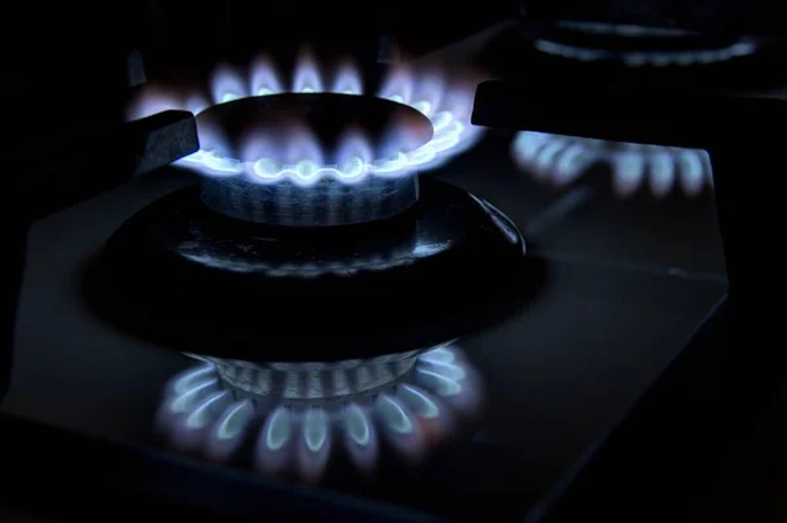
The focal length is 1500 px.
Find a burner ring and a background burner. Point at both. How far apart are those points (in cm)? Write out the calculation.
Burner ring: pixel (315, 279), depth: about 37.5 cm
Background burner: pixel (642, 45), depth: about 61.1 cm
Offset in the image plane: about 15.3 cm
Depth offset = 61.1 - 37.5 = 23.6 cm
Distance = sqrt(offset in the image plane^2 + depth offset^2) = sqrt(15.3^2 + 23.6^2) = 28.1 cm
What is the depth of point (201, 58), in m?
0.55
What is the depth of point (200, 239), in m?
0.40
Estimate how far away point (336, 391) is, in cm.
37.1
